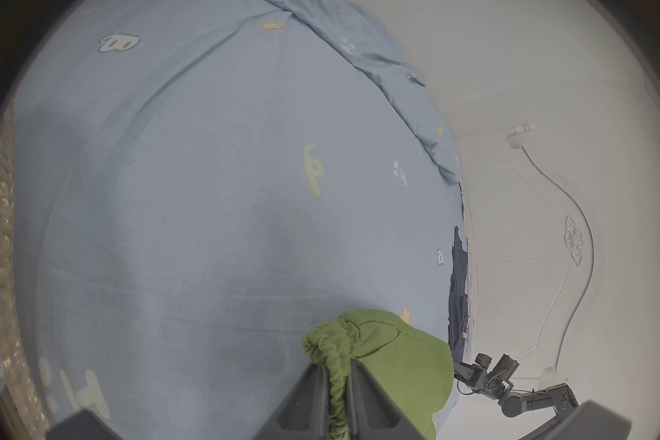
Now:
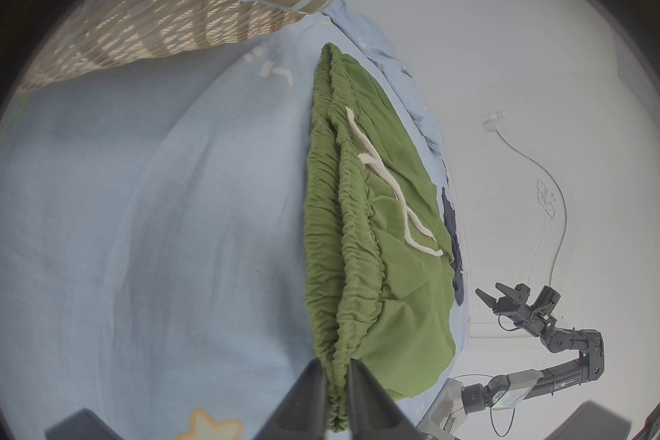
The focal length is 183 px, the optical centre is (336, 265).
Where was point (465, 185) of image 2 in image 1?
[483, 215]
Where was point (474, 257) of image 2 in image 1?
[484, 304]
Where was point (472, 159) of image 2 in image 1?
[493, 183]
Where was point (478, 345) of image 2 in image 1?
[473, 397]
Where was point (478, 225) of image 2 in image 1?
[493, 267]
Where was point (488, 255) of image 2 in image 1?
[500, 304]
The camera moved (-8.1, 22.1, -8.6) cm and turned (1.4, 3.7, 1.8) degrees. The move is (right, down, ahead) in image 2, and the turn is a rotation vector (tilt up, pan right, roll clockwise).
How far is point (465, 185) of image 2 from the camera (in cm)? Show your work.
Match in image 1: (483, 215)
Lens distortion: too large to triangulate
Depth by eye: about 90.8 cm
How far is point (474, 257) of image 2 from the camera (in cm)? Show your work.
Match in image 1: (484, 304)
Lens distortion: too large to triangulate
Depth by eye: about 82.6 cm
